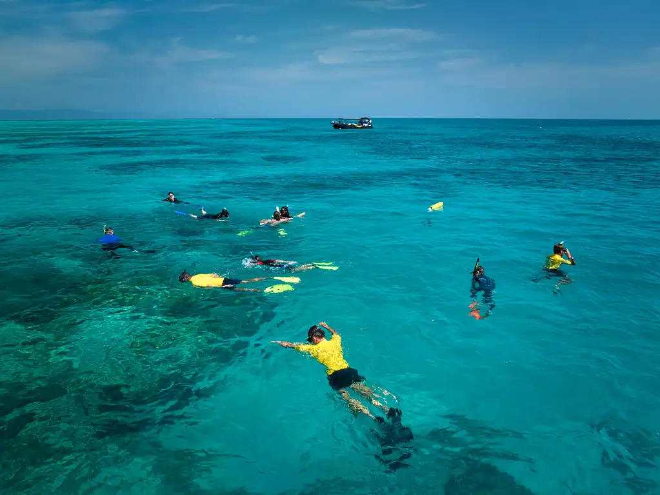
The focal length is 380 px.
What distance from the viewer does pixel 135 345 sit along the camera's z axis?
1147cm

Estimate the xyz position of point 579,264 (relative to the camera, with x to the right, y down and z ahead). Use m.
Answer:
(11.45, 0.76, 17.45)

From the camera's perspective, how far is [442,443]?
27.0ft

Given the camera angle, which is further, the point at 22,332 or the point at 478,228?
the point at 478,228

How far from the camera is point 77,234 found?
2226 centimetres

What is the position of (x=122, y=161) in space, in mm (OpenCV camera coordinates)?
(-31574, -13186, 57945)

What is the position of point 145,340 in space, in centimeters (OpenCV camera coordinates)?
(-570, 286, 1174)

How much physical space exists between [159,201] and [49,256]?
44.4 feet

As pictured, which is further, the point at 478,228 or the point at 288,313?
the point at 478,228

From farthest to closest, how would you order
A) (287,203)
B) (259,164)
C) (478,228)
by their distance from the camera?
(259,164)
(287,203)
(478,228)

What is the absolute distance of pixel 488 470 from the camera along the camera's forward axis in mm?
7621

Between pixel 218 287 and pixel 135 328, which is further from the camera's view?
pixel 218 287

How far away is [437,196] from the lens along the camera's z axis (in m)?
33.7

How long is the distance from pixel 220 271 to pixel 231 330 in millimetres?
4955

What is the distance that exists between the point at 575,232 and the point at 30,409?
2564 cm

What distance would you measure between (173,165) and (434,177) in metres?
35.5

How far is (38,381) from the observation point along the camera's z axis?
32.7 feet

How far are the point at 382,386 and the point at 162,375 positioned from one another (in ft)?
19.4

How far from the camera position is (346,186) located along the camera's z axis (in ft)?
126

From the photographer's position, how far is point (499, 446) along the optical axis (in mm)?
8148

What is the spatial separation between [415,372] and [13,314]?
44.9 ft

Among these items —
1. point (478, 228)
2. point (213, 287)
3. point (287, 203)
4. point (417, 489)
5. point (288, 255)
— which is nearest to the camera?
point (417, 489)

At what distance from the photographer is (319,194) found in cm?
3462
